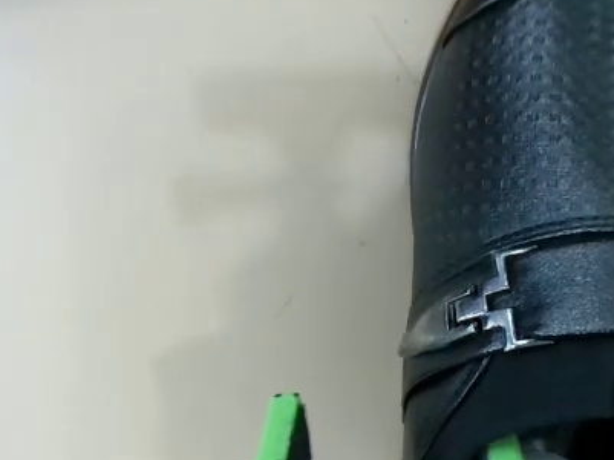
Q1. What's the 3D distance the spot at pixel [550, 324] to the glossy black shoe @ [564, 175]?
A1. Around 3.6 centimetres.

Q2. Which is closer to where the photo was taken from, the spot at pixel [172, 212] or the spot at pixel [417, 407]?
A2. That's the spot at pixel [417, 407].

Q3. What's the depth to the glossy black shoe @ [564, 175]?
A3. It's about 11.9 centimetres away.

